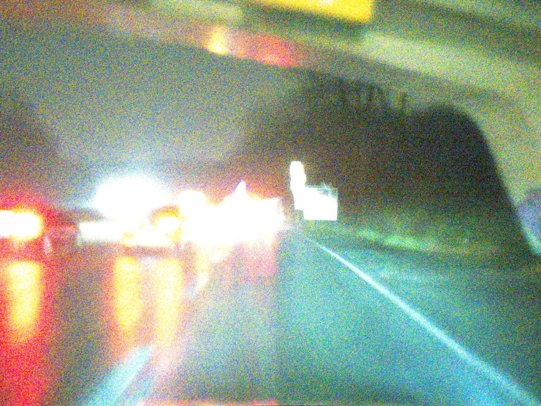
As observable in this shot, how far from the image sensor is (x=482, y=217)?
68.0ft

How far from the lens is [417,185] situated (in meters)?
24.9

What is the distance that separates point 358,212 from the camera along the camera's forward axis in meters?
32.6

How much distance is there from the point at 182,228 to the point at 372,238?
1341 cm

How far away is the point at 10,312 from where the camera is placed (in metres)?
7.82

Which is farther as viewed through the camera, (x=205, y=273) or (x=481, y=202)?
(x=481, y=202)

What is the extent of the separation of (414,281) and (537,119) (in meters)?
8.23

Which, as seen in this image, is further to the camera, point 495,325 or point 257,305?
point 257,305

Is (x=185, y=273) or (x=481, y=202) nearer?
(x=185, y=273)

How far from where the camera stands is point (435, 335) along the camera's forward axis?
251 inches

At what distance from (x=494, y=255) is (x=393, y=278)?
951 centimetres

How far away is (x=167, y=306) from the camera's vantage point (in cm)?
814

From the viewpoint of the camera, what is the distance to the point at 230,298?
8.95 meters

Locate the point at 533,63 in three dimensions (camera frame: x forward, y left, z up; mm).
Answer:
(16027, -7881, 3970)

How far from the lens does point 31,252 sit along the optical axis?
1501 centimetres

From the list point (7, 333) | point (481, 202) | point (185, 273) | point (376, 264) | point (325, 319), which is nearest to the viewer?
point (7, 333)

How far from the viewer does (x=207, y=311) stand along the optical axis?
7899mm

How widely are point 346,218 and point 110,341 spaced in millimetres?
32239

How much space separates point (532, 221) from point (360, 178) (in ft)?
106

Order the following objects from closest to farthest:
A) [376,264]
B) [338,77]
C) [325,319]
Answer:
[325,319] → [376,264] → [338,77]

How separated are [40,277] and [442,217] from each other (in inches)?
647

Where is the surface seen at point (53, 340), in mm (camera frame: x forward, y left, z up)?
(6169, 2407, -1459)

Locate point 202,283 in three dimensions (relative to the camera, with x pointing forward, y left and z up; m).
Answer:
(10.53, 1.29, -1.47)
